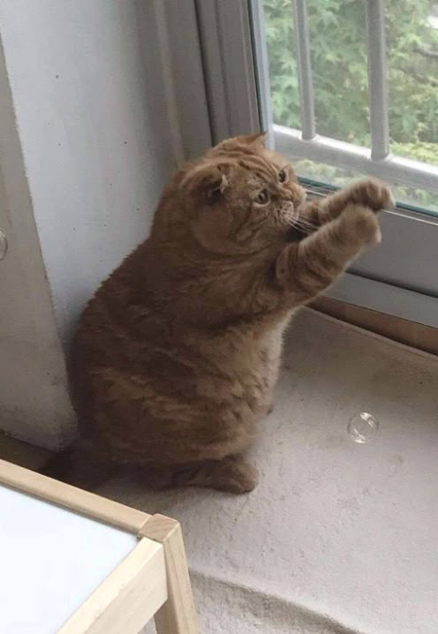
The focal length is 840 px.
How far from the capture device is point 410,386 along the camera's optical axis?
1.56 metres

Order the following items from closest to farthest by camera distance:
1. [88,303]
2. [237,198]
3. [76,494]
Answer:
[76,494] < [237,198] < [88,303]

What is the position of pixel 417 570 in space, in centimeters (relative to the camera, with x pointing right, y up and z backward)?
(30, -38, -126)

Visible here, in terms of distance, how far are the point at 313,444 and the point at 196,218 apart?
520mm

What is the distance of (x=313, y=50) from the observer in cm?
147

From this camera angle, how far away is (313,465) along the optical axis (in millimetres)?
1454

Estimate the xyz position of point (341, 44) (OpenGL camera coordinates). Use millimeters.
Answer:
(210, 468, -1442)

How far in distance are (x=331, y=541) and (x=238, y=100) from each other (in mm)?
782

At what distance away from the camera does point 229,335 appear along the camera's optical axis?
129cm

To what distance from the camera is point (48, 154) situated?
128cm

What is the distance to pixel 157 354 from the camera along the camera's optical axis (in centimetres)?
132

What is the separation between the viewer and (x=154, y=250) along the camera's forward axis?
129 cm

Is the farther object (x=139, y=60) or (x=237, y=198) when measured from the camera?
(x=139, y=60)

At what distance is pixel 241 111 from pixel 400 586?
2.80ft

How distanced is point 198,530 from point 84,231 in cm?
53

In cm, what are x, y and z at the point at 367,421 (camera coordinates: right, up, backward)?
(27, -19, -152)

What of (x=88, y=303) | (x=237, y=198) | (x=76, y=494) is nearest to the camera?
(x=76, y=494)

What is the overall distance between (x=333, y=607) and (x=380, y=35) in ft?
2.99

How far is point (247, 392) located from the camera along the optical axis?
136 centimetres

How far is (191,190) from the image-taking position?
116cm

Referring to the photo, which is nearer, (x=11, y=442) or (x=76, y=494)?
(x=76, y=494)

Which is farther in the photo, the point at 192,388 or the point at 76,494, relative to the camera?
the point at 192,388

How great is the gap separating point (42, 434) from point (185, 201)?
594 mm
